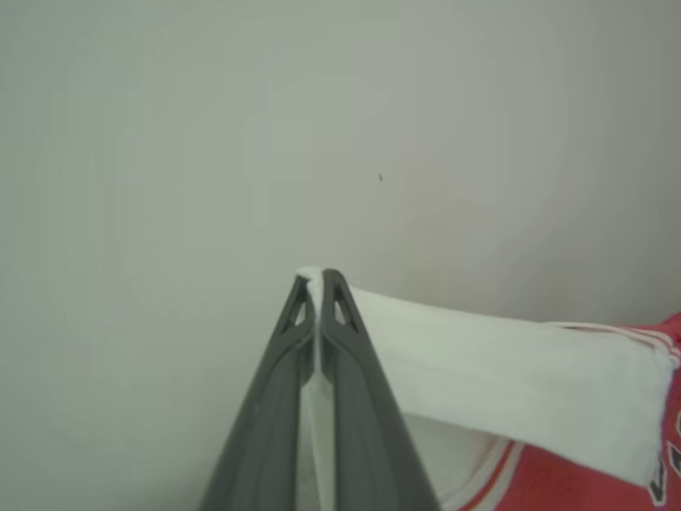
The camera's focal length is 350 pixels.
### Depth of the spot at <569, 116> from the viewer? [cm] No need to be exact. Leave out the unit.
41

### In this picture, how far from the camera is the spot at <30, 139>? [cm] No need to be exact. Leave out the unit.
25

### Tell me the distance from the camera to the spot at <137, 351>. [cm] No need to be exact. Leave out the unit.
33

### From this vantage point, how far off is the spot at <79, 356>? [cm] No need to be exact. Leave out the unit.
31

### Please estimate how far the spot at <635, 165> lies from the spot at <386, 276>. [cm] No need to be exact. Leave out the unit.
36

